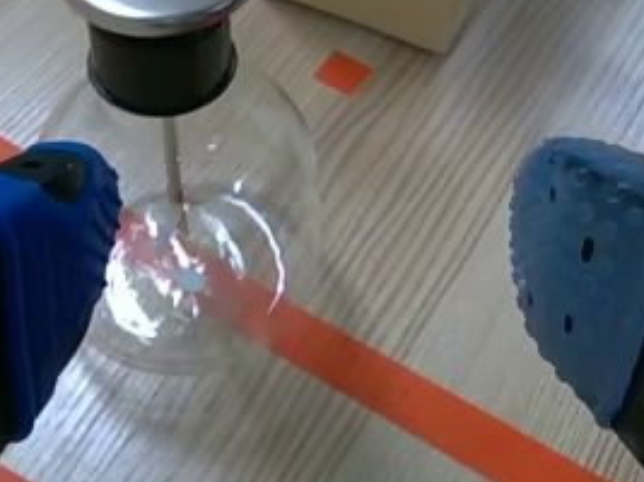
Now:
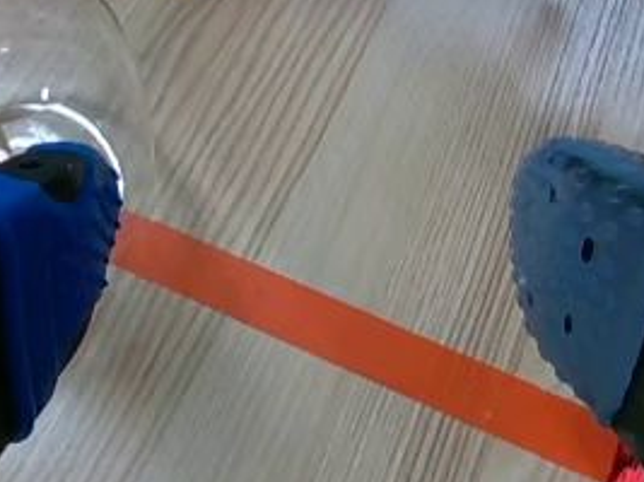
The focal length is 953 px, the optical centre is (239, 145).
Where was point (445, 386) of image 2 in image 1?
out of view
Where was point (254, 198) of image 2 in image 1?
[404, 302]
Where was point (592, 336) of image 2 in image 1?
on the gripper
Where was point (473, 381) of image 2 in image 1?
out of view
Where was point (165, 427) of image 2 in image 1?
out of view
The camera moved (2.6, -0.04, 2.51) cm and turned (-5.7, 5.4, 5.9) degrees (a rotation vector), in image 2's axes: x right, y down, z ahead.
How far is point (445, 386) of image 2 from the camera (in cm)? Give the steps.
Match in image 1: out of view, so can't triangulate
Depth ≈ 29.0 cm
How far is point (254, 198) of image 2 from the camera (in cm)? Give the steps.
Match in image 1: (404, 302)
Lens distortion: small
With the camera's turn undone = (404, 302) rotated by (5.7, -5.4, -5.9) degrees = (322, 192)
Shift in x = 322 − 254 = 68 px
Pixels from centre = 322 − 239 = 83 px
Depth = (focal length × move right − pixels from centre × move ahead) ÷ shift = (953 × 2.6 − 83 × 2.51) ÷ 68 = (2477.8 − 208.33) ÷ 68 = 2269.47 ÷ 68 = 33.4 cm
